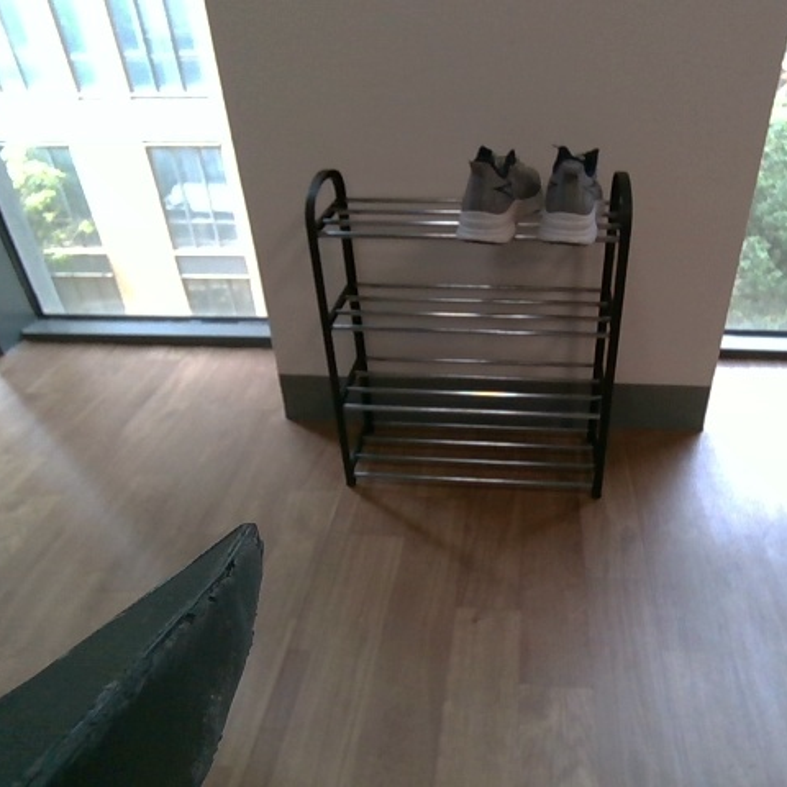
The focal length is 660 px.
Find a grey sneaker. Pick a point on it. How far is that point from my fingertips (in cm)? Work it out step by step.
Where the fingertips would meet: pixel (532, 547), depth ≈ 10.0 cm
Grey sneaker: pixel (504, 187), depth ≈ 92.4 cm
Forward = object depth - fingertip depth = 92.4 - 10.0 = 82.4 cm
Right of the fingertips ≈ 2.5 cm
Down from the fingertips ≈ -32.5 cm
Distance = √(forward² + right² + down²) = √(82.4² + 2.5² + (-32.5)²) = 88.6 cm
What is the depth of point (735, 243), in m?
1.15
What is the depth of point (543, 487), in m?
1.21
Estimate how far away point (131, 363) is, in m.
1.62
